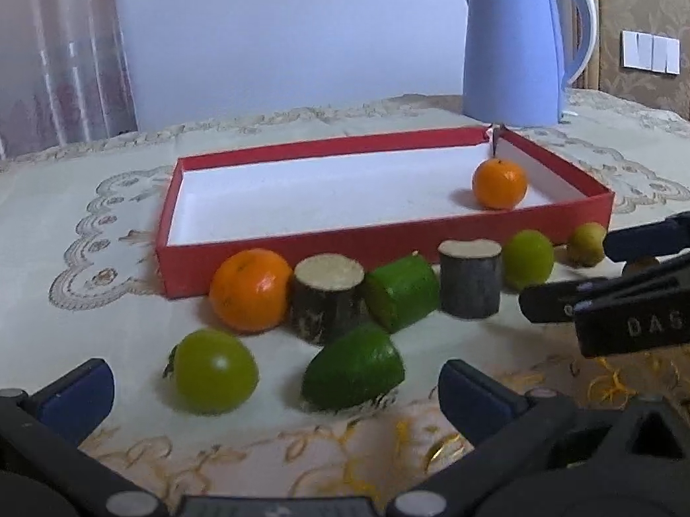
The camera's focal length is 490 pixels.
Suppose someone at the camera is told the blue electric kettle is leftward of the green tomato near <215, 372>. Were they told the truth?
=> no
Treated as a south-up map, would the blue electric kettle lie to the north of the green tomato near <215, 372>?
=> no
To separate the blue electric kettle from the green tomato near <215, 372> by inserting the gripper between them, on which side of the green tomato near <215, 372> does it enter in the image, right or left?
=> right
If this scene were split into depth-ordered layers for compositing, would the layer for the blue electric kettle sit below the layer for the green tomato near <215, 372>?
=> yes
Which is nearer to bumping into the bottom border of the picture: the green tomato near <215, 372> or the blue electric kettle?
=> the green tomato
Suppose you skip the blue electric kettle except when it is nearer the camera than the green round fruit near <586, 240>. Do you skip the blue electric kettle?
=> yes
